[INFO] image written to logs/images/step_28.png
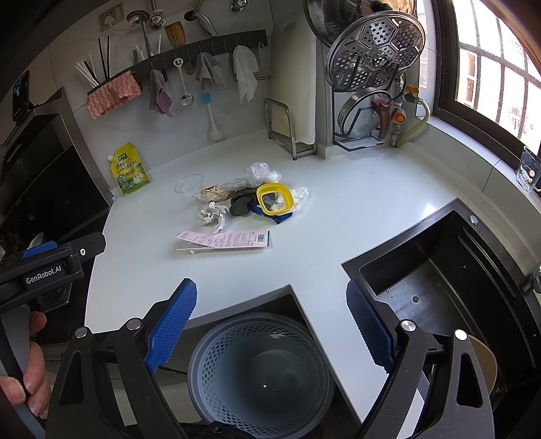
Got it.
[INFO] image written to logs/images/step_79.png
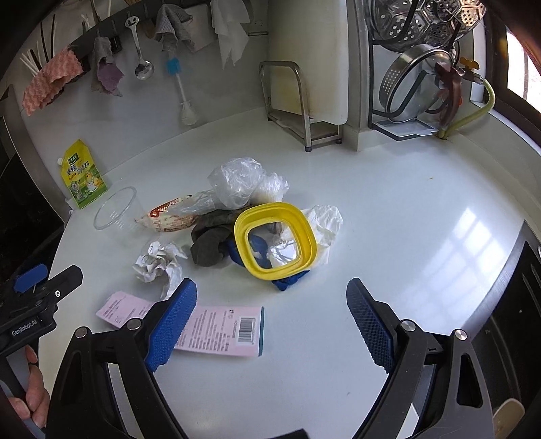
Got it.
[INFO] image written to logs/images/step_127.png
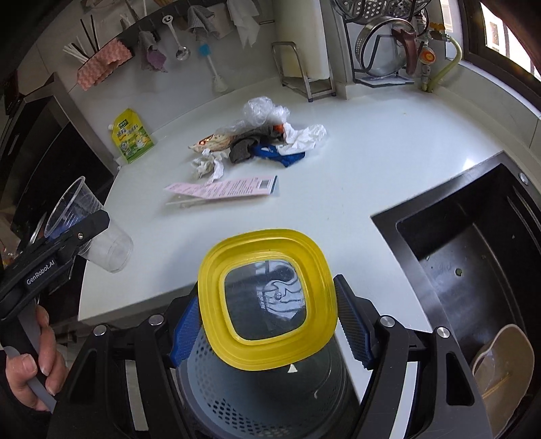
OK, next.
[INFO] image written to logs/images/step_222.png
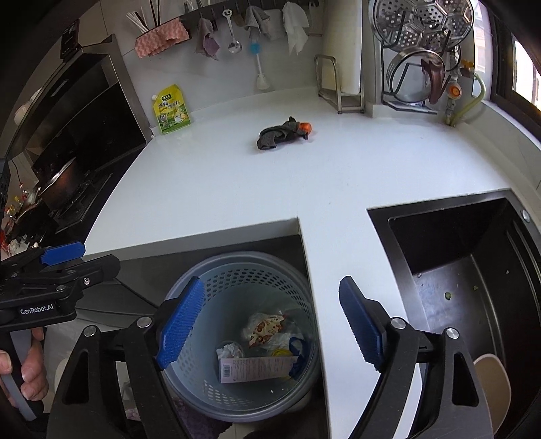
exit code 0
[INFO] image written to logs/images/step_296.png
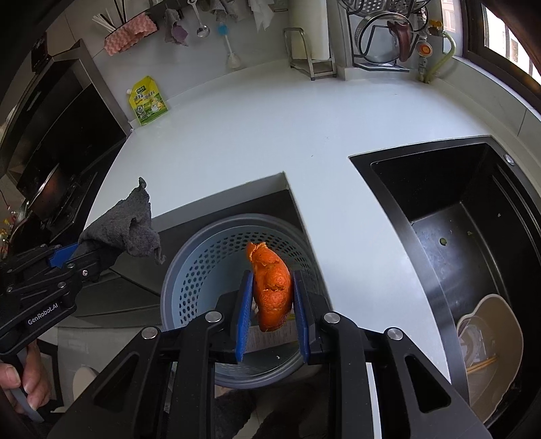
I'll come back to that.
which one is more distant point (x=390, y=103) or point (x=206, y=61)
Point (x=206, y=61).

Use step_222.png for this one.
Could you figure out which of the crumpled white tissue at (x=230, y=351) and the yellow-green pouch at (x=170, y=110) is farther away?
The yellow-green pouch.

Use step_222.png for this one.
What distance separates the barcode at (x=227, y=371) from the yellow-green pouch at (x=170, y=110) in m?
~0.823 m.

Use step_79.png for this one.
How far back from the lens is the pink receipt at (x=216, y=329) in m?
~0.178 m.

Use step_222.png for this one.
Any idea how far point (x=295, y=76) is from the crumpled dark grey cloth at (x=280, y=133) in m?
~0.402 m.

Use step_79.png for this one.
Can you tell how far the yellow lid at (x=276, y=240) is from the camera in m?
~0.232 m.

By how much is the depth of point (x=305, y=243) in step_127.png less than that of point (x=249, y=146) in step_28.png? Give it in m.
0.597 m.

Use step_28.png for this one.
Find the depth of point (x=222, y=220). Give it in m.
~0.434 m.

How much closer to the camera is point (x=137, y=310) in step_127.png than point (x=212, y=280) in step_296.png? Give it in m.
0.139 m.

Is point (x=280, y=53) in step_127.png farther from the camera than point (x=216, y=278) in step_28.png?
Yes.

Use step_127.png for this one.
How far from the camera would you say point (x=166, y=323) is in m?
~0.070 m.

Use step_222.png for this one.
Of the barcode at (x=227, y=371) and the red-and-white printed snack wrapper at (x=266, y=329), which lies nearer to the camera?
The barcode.

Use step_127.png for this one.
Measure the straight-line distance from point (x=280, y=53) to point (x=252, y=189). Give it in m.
~0.511 m.

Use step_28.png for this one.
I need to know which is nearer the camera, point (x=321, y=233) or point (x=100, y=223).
Point (x=321, y=233).

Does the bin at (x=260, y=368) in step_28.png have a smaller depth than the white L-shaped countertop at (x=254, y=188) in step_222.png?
No.

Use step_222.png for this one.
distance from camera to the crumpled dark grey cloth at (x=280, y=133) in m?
~0.385 m.

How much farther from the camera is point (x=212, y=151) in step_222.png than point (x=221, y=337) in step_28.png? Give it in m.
0.083 m.

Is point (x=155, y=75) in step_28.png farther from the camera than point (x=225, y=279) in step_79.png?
Yes.

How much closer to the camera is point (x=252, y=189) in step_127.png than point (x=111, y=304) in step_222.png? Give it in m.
0.301 m.

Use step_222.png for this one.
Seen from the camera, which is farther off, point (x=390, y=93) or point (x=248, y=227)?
Point (x=390, y=93).

